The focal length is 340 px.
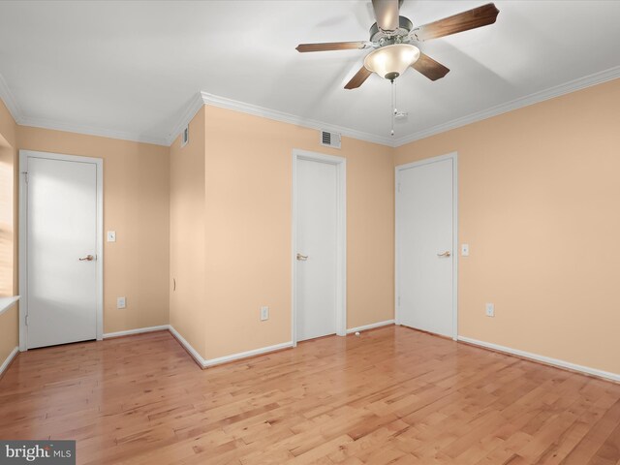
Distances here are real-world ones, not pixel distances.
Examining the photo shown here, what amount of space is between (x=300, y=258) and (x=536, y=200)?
2331mm

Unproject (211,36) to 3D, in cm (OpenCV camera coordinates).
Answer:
(-63, -125, 215)

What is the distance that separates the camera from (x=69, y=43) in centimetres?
220

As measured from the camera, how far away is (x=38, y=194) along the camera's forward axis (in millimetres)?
3510

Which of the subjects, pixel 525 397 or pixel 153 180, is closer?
pixel 525 397

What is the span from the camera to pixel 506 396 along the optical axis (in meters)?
2.43

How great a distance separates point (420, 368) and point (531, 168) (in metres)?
2.10

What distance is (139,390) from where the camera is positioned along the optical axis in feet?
8.36

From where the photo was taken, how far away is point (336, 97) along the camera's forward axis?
3.08 metres

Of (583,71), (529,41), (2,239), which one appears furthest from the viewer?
(2,239)

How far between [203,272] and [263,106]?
5.55 feet

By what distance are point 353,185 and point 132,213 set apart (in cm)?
267

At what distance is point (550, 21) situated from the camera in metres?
2.02

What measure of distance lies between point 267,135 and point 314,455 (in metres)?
2.74

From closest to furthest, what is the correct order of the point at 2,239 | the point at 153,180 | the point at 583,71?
1. the point at 583,71
2. the point at 2,239
3. the point at 153,180

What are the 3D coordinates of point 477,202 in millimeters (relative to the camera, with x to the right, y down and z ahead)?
(1752, -310, 3537)

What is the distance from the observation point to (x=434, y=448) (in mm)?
1855

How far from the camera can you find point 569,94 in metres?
2.88

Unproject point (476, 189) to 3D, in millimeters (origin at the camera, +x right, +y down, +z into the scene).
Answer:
(1746, -453, 3547)

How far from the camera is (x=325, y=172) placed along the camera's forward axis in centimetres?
393

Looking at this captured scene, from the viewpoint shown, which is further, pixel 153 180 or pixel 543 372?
pixel 153 180

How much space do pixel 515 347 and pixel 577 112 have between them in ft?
7.05
